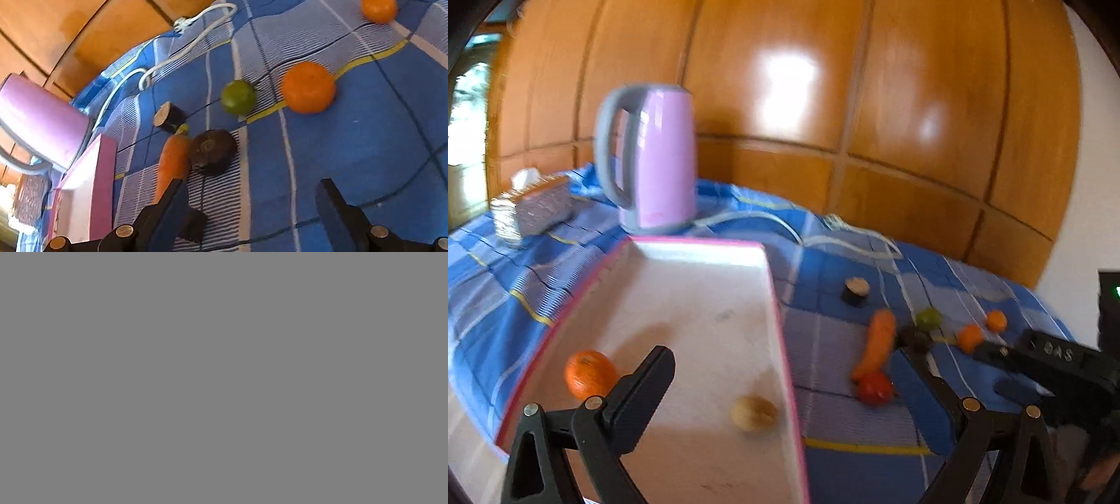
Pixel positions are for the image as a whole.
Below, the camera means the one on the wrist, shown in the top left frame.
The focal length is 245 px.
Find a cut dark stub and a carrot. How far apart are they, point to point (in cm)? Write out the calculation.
Cut dark stub: pixel (169, 116), depth ≈ 26.4 cm
Carrot: pixel (173, 165), depth ≈ 20.8 cm
Gap across the image ≈ 5.0 cm
Depth gap = 26.4 - 20.8 = 5.6 cm
Distance = √(gap across the image² + depth gap²) = √(5.0² + 5.6²) = 7.5 cm
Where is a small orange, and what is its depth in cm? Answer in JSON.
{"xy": [379, 5], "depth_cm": 18.6}
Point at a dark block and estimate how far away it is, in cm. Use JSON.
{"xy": [193, 224], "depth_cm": 15.8}
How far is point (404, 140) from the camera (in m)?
0.127
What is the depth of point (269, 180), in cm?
17.1
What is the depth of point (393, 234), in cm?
6.6
